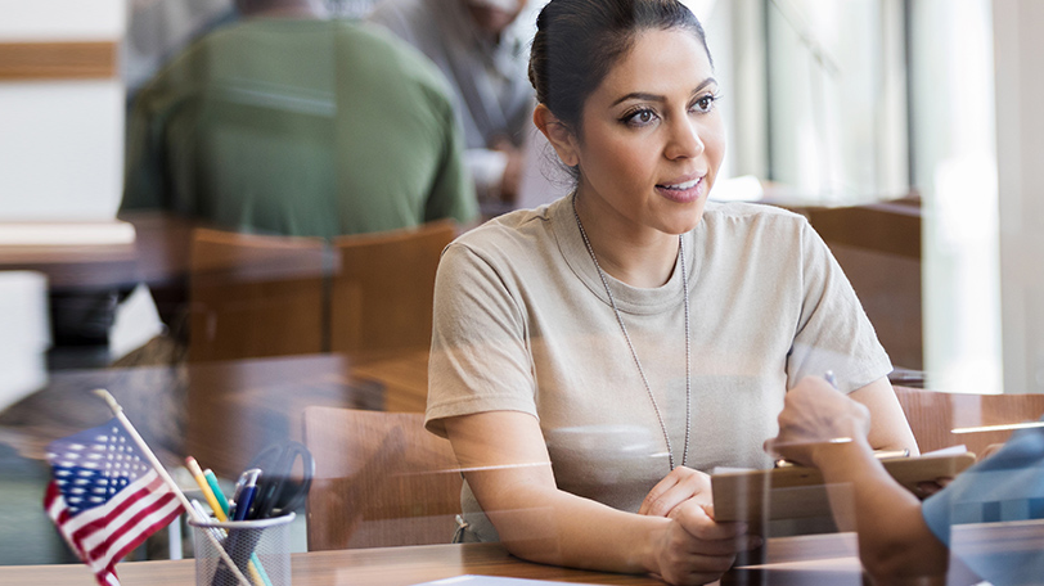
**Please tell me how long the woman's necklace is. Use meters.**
About 0.33 m.

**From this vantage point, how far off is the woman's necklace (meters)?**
About 1.76 m.

